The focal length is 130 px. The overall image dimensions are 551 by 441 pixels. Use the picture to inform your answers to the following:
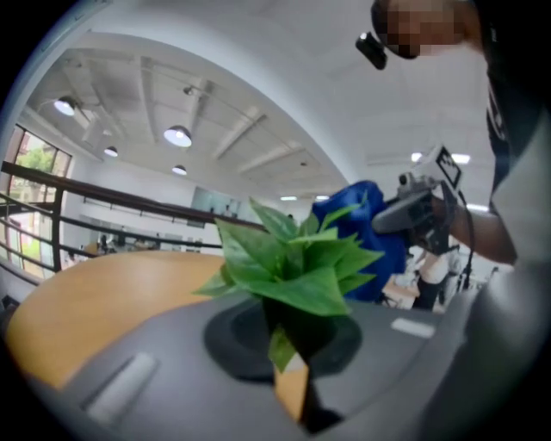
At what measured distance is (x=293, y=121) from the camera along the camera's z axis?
122.2 cm

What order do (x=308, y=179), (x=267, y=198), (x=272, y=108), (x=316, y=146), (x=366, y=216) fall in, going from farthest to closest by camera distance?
(x=267, y=198) → (x=308, y=179) → (x=316, y=146) → (x=272, y=108) → (x=366, y=216)

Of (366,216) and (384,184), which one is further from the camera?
(384,184)

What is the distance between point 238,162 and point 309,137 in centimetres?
533.1

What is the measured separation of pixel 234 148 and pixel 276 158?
1847 millimetres

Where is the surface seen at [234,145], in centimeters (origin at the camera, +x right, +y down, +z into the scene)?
(-163.7, -296.8, 446.9)

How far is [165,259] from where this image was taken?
0.498 m

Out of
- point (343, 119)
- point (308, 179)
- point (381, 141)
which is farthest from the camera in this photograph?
point (308, 179)

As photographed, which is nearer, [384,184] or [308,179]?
[384,184]

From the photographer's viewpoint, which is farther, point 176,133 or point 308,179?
point 308,179

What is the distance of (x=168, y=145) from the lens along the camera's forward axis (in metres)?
4.154

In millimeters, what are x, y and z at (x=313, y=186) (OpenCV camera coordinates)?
(1874, -1773, 6290)

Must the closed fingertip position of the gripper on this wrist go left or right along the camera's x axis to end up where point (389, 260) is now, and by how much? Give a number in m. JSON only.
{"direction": "right", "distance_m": 0.140}

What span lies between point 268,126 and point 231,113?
1122 millimetres

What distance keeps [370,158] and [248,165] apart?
16.398 feet

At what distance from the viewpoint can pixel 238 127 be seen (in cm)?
346.0

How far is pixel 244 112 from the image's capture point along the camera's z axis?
2786 millimetres

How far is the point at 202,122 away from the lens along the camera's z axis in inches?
129.73

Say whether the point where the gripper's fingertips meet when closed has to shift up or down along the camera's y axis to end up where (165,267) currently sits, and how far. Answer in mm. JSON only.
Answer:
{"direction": "down", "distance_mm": 142}

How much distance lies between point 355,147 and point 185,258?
3595 millimetres

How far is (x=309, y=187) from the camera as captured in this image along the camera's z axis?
6519 millimetres

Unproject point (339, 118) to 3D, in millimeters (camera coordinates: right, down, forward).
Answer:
(1206, -1982, 1951)

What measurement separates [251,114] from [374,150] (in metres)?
3.535

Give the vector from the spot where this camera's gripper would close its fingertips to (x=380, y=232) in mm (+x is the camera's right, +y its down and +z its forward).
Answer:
(119, -40, 24)

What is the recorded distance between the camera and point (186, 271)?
470 mm

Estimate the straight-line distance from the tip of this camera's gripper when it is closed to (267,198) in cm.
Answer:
789.2

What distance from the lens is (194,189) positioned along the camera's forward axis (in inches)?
217.04
